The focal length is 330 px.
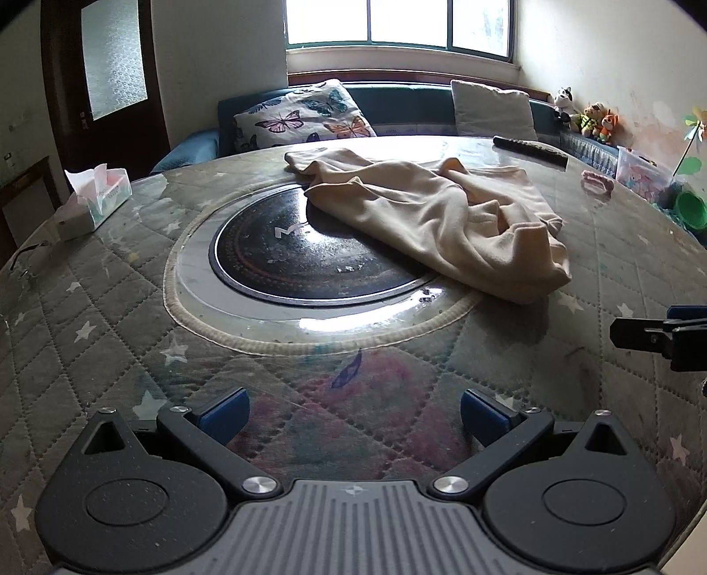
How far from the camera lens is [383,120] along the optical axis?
1.621 meters

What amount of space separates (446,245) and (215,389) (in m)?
0.183

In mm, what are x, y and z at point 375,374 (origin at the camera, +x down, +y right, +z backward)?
(36, 11, -182)

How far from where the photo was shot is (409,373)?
0.596 feet

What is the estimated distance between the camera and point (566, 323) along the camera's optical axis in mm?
207

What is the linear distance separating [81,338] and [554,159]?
30.28 inches

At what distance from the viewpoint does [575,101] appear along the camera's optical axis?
66.20 inches

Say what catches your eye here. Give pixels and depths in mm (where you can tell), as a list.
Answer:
- black inset disc (309, 261): 268 mm
- tissue box (93, 207)

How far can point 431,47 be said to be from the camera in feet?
6.705

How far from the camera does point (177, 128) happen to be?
1.450m

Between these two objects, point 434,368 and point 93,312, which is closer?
point 434,368

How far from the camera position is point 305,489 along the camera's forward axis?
6.0cm

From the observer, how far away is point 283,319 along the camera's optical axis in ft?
0.714

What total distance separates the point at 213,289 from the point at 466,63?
9.645 feet

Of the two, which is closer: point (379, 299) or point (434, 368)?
point (434, 368)

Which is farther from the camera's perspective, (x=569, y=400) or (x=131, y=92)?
(x=131, y=92)

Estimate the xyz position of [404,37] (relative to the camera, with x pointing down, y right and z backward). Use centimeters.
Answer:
(-222.1, 39.0, -196.4)

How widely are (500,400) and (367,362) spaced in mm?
79
